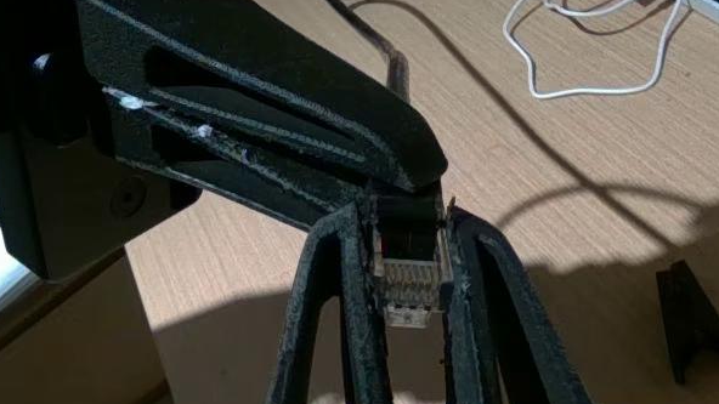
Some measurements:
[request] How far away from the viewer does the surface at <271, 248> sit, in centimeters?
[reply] 58.5 centimeters
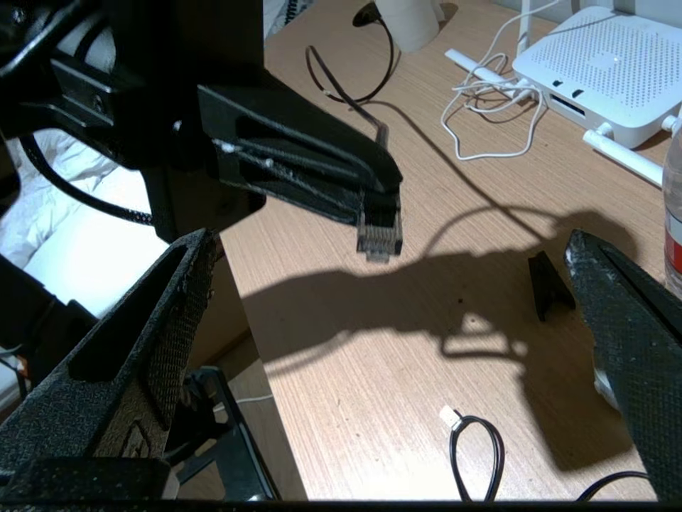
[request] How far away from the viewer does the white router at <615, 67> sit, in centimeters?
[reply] 45.1 centimeters
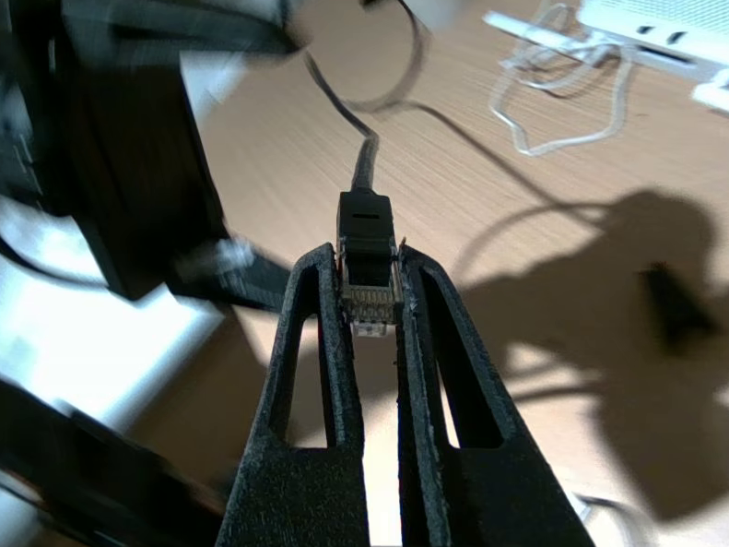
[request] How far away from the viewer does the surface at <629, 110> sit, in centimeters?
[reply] 49.7 centimeters
